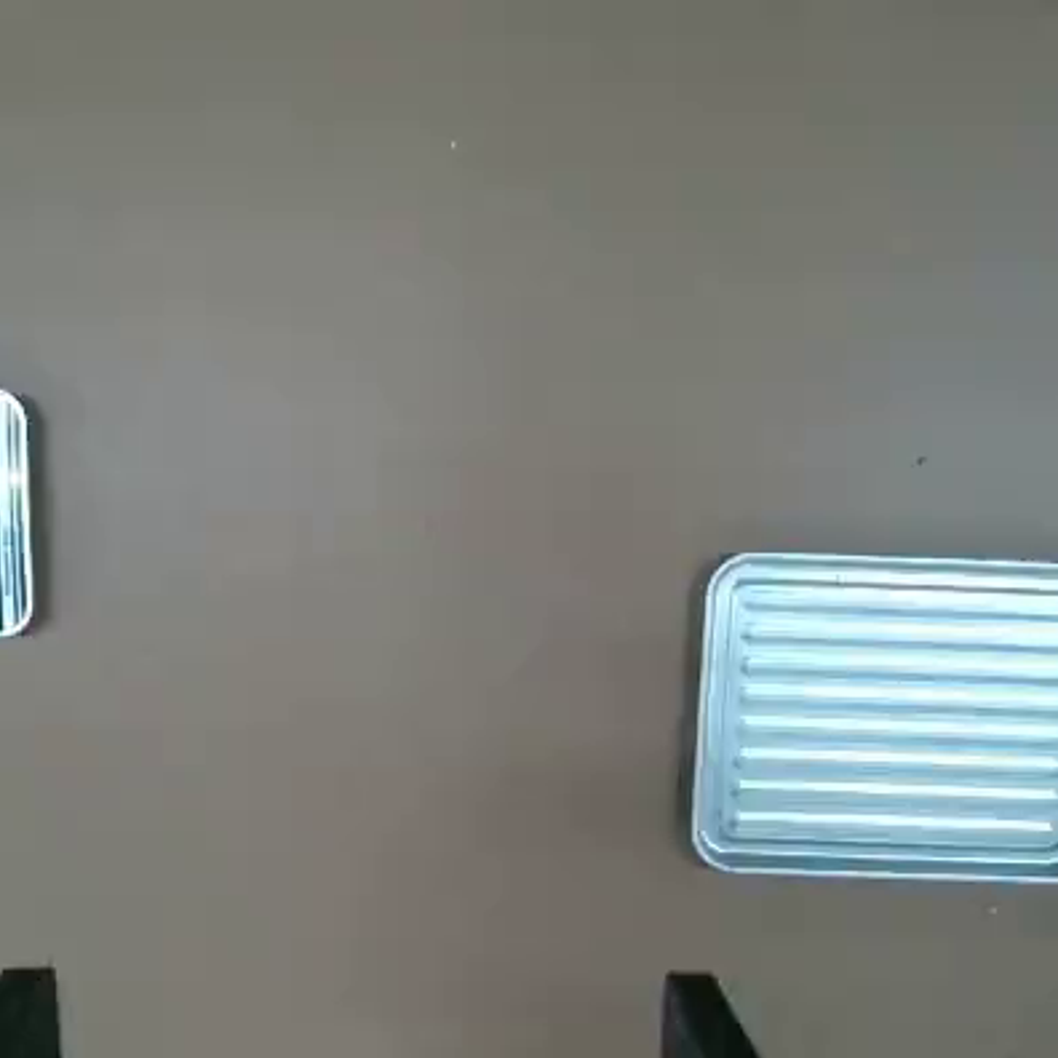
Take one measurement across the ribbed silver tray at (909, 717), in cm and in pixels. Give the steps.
Actual size ~ 19.6 cm
Edges: (906, 874), (917, 559)
Apparent size = sqrt((917 - 906)**2 + (874 - 559)**2) = 315 px
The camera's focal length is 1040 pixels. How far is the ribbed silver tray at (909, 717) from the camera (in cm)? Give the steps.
Distance = focal length * actual size / apparent size = 1040 * 19.6 / 315 = 64.7 cm
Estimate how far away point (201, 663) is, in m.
0.645
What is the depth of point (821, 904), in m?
0.656
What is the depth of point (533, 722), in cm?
64.6
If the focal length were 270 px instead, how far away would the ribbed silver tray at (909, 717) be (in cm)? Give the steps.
Distance = focal length * actual size / apparent size = 270 * 19.6 / 315 = 16.8 cm
